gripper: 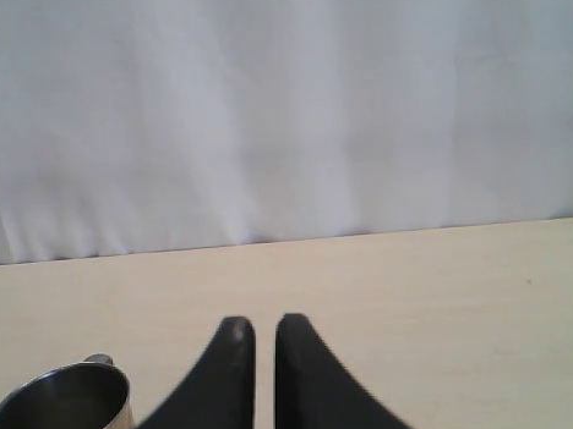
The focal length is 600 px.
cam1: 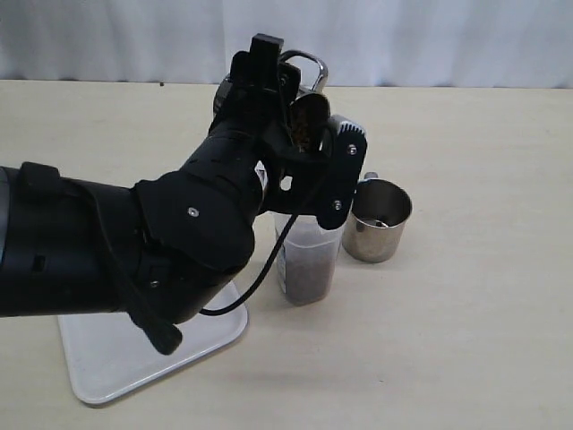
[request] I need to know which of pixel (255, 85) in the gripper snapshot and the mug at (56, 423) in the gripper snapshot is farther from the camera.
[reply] Pixel (255, 85) in the gripper snapshot.
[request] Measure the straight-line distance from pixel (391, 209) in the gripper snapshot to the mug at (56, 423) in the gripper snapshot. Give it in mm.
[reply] About 456 millimetres.
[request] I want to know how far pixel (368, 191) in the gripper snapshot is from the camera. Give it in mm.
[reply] About 714 millimetres.
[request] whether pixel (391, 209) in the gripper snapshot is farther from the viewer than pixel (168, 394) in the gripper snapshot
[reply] Yes.
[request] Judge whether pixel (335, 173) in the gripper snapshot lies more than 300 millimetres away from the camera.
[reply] Yes.
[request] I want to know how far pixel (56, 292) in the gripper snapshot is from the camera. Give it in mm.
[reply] About 664 millimetres.
